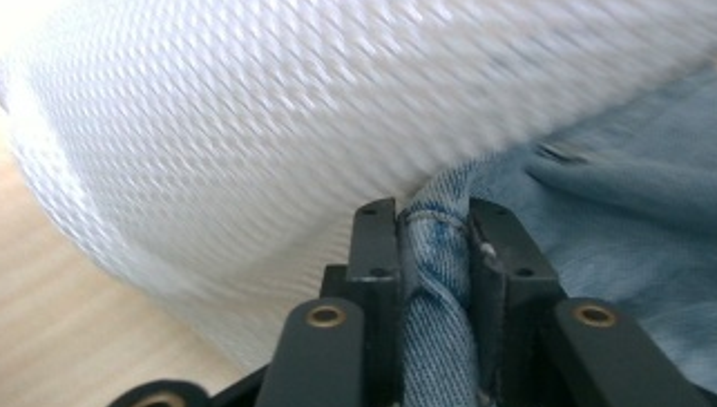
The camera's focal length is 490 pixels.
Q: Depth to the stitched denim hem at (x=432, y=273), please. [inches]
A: 3.4
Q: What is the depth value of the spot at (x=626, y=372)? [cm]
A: 5.5
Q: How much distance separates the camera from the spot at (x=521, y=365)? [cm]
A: 7.4
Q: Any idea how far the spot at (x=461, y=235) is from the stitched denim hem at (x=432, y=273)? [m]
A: 0.011
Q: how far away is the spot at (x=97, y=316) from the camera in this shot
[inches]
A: 7.2
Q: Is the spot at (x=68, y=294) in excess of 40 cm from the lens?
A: no
